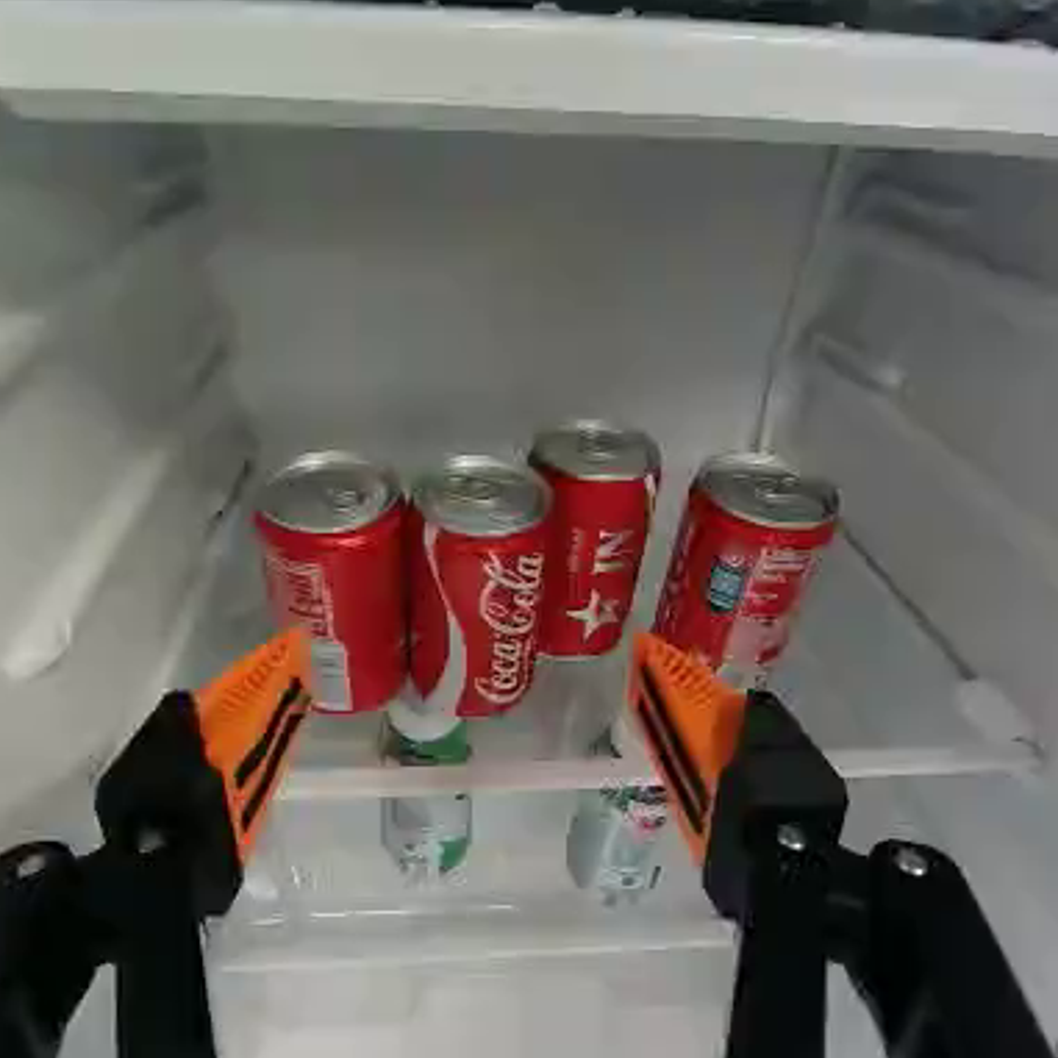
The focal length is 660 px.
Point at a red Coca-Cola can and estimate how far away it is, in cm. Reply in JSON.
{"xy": [479, 517], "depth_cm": 25.3}
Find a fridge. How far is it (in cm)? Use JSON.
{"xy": [20, 192], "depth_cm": 20.5}
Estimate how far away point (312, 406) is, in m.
0.450
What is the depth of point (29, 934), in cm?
10.3
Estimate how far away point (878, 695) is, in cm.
36.5
